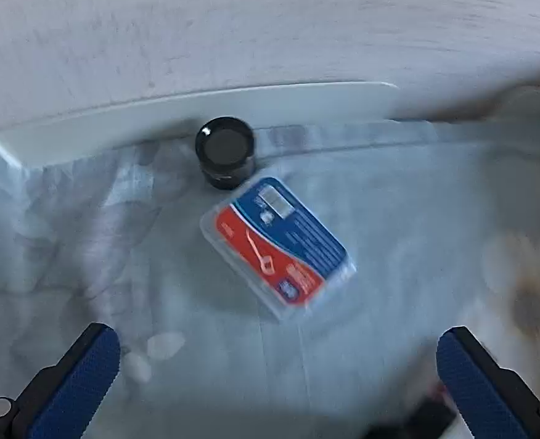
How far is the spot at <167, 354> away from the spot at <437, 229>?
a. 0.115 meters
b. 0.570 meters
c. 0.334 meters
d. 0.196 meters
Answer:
d
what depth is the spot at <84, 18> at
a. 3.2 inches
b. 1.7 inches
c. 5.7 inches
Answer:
c
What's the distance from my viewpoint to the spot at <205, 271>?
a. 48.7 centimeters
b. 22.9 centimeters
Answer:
b
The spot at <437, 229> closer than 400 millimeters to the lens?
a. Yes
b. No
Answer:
a
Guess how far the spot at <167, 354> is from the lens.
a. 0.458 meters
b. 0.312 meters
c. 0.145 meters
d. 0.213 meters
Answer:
d
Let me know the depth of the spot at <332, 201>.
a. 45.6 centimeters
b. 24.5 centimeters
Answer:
b
